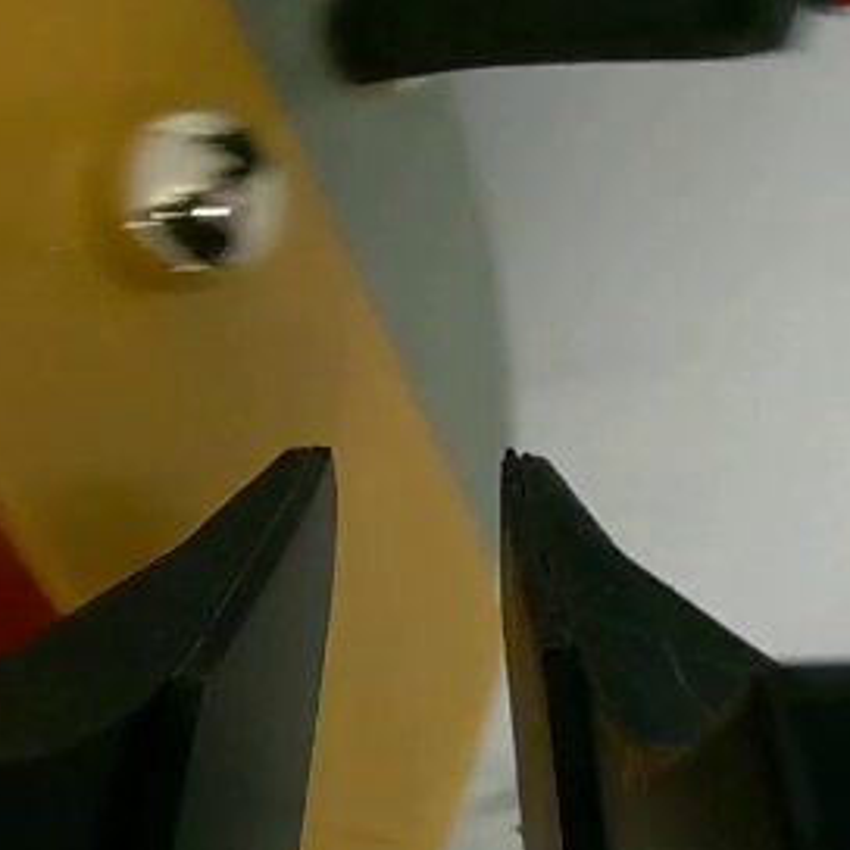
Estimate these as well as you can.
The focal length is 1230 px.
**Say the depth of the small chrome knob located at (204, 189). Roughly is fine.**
15 centimetres.

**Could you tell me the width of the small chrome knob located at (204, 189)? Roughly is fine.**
2 centimetres.

